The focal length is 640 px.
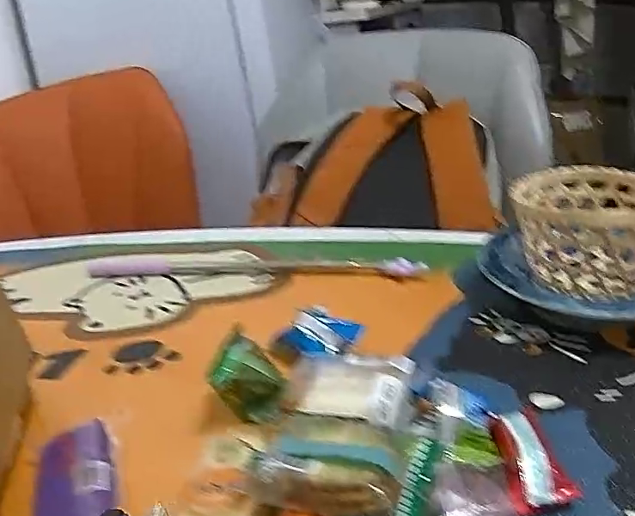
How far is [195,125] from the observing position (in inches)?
49.62

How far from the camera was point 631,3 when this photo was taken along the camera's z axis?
2.774 meters

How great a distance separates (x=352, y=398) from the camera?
324 millimetres

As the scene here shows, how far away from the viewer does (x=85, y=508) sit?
256 millimetres

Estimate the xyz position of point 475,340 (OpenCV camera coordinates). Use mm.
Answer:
(104, 51, 410)

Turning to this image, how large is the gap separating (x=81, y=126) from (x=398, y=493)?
1132 mm

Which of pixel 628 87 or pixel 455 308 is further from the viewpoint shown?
pixel 628 87

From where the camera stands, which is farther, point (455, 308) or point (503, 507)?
point (455, 308)

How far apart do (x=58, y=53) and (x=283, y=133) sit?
23.51 inches

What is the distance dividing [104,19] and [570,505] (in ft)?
4.084

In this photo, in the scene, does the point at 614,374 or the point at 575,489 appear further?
the point at 614,374

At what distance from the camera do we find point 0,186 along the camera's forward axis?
3.768 ft

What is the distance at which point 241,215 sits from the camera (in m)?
1.314

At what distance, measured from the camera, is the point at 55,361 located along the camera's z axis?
1.461 ft

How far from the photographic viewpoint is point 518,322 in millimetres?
427

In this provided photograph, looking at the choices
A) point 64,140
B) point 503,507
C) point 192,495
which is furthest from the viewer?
point 64,140

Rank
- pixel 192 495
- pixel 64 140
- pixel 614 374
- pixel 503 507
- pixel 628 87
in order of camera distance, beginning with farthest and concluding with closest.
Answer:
pixel 628 87, pixel 64 140, pixel 614 374, pixel 192 495, pixel 503 507

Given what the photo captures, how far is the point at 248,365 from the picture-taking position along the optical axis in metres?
0.344

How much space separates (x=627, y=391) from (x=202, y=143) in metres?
1.062

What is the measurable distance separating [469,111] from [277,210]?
31.0 cm

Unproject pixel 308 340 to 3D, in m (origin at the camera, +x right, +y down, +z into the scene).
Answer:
(-0.005, 0.049, 0.388)

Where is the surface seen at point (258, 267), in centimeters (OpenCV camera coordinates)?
(-5.0, 0.8, 54.8)

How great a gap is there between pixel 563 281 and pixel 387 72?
0.656m
